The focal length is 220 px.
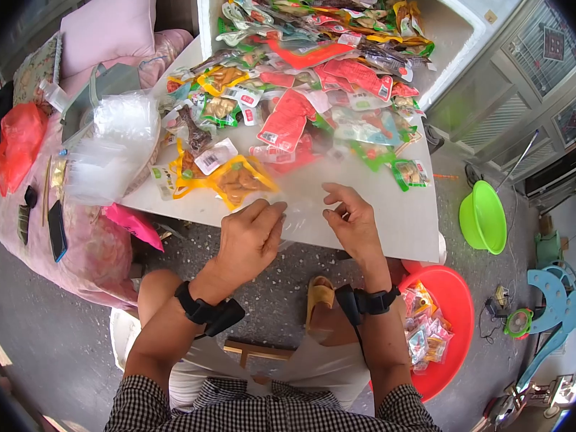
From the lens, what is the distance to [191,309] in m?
0.25

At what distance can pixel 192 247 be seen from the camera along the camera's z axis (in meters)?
0.80

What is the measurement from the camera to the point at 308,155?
1.395ft

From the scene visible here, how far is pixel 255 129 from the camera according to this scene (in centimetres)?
43.7

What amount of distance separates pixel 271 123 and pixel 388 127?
25.1cm

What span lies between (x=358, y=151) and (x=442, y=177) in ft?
3.67

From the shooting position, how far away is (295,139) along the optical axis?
40.2 cm

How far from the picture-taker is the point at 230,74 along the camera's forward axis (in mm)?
373

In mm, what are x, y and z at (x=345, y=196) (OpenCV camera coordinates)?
(86, -30, 320)

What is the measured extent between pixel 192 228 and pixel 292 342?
1.939ft

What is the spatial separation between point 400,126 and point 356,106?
6.05 inches

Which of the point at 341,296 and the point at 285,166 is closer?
the point at 341,296

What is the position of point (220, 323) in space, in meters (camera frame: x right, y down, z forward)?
(-0.103, 0.163, 0.294)

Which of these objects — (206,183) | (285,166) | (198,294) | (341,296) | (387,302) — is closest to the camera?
(198,294)

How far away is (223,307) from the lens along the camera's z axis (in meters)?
0.29

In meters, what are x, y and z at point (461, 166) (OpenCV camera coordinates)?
(1.259, -0.361, 1.201)

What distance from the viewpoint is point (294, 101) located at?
39.9 cm

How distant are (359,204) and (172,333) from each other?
327mm

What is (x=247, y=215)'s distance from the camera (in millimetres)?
256

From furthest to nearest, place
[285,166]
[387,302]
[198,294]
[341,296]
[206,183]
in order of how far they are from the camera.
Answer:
[285,166]
[206,183]
[341,296]
[387,302]
[198,294]

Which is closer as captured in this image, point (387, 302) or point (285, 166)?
point (387, 302)

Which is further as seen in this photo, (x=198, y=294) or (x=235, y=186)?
(x=235, y=186)

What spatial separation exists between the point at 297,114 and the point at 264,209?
9.25 inches
